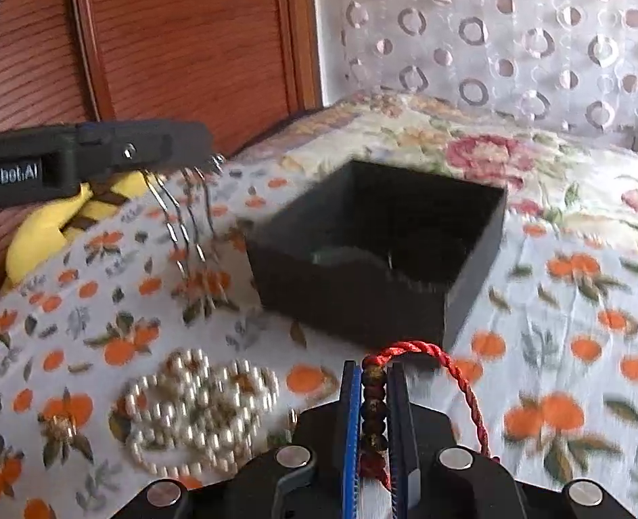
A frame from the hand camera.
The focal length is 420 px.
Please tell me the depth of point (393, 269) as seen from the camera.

That's 27.4 cm.

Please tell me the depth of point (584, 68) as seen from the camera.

That's 150.1 cm.

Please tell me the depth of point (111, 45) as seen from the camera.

That's 78.2 cm.

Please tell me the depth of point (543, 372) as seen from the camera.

That's 20.2 cm.

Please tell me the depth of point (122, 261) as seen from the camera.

That's 35.2 cm.

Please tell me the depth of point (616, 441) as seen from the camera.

That's 15.7 cm.

